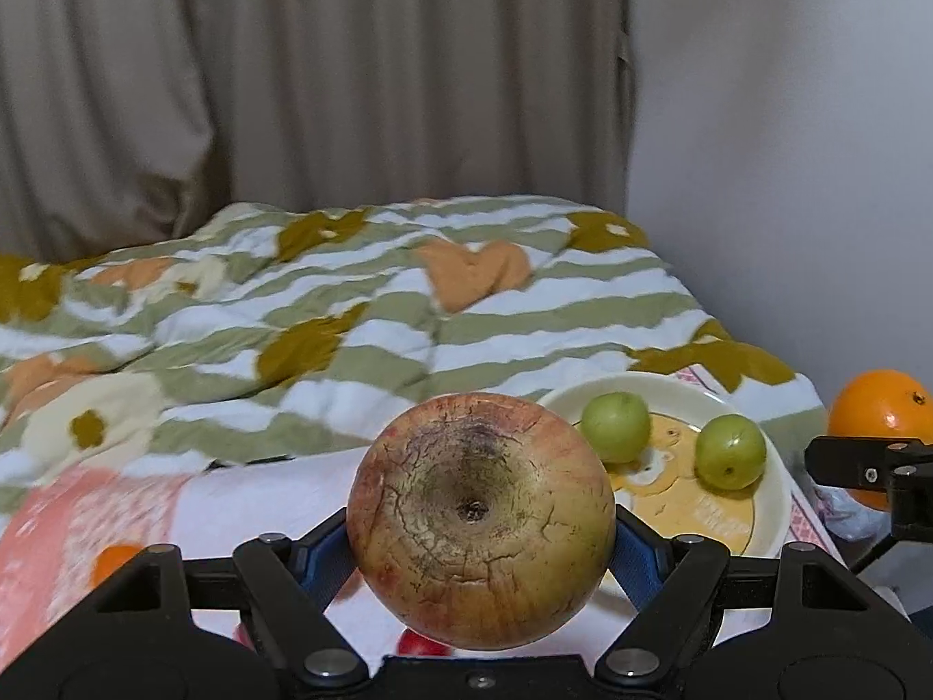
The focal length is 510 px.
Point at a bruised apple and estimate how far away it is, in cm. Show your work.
Position in the image: (481, 514)
Endpoints: (355, 478), (606, 562)
Apparent size = sqrt((606 - 355)^2 + (562 - 478)^2) = 265 px
Real size ≈ 6.4 cm
Distance from the camera = focal length * real size / apparent size = 510 * 6.4 / 265 = 12.3 cm
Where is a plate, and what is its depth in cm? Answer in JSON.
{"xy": [667, 396], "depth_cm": 39.8}
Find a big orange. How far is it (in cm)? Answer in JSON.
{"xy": [880, 402], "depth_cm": 14.7}
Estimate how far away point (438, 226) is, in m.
1.107
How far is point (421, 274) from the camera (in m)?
0.849
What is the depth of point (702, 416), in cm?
38.6
